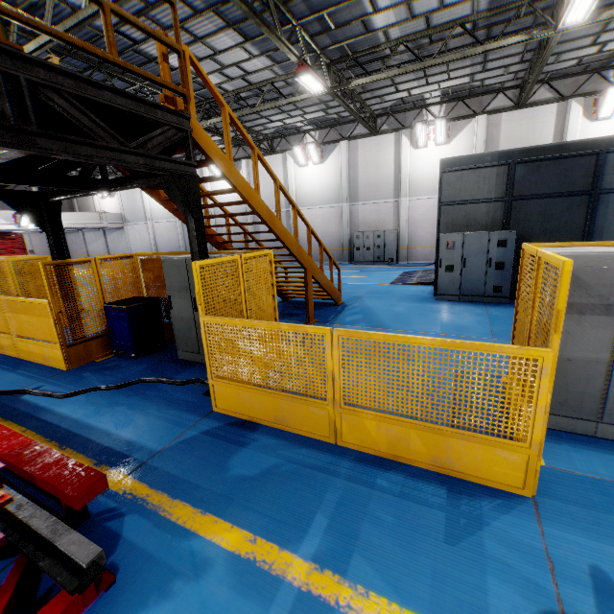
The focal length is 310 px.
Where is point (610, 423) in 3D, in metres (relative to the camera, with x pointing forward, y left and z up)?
(3.55, -3.51, -1.35)

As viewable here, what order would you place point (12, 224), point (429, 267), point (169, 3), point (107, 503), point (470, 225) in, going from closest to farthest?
point (107, 503)
point (169, 3)
point (470, 225)
point (429, 267)
point (12, 224)

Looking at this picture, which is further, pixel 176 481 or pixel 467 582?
pixel 176 481

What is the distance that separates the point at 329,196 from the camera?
849 inches

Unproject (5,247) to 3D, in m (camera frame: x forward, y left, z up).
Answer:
(32.59, 32.03, 6.26)

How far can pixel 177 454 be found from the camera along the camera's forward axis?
378cm

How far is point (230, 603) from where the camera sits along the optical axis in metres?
2.23

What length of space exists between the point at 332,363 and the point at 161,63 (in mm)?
4491

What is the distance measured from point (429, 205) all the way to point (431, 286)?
8.61 meters

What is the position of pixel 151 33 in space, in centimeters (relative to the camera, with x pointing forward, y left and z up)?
(363, 185, 324)

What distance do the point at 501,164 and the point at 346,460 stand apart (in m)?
9.91

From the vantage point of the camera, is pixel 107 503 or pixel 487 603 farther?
pixel 107 503

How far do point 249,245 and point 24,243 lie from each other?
92.0 ft

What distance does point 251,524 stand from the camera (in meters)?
2.82

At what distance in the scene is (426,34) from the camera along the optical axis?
1086 centimetres

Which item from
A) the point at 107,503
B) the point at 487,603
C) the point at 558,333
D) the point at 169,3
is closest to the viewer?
the point at 487,603

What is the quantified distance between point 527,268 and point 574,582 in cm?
309

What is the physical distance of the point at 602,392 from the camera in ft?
11.6

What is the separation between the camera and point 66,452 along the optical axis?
12.9 ft

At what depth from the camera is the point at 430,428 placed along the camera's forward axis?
126 inches

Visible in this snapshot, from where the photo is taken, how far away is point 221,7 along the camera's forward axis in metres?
9.13

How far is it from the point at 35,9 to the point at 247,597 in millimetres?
14665

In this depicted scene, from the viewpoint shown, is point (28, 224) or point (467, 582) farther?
point (28, 224)
